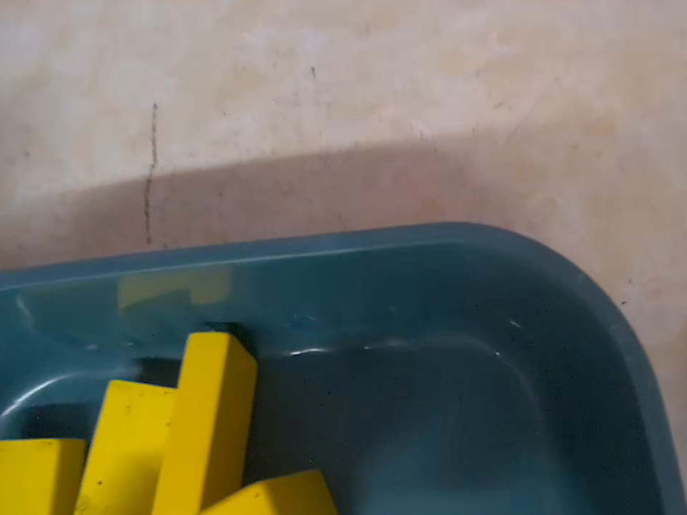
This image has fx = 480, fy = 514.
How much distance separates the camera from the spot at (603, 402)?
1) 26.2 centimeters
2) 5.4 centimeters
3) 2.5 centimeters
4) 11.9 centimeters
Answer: 4) 11.9 centimeters
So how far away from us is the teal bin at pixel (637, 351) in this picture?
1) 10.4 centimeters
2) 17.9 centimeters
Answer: 1) 10.4 centimeters
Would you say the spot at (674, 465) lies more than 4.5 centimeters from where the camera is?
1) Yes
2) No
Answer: 1) Yes
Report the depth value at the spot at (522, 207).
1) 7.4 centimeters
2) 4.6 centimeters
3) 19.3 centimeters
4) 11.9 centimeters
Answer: 3) 19.3 centimeters
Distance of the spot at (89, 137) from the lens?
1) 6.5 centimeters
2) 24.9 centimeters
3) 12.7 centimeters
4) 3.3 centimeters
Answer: 2) 24.9 centimeters
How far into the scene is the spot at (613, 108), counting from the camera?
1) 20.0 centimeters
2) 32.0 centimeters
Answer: 1) 20.0 centimeters
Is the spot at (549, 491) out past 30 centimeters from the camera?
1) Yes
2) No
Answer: 2) No
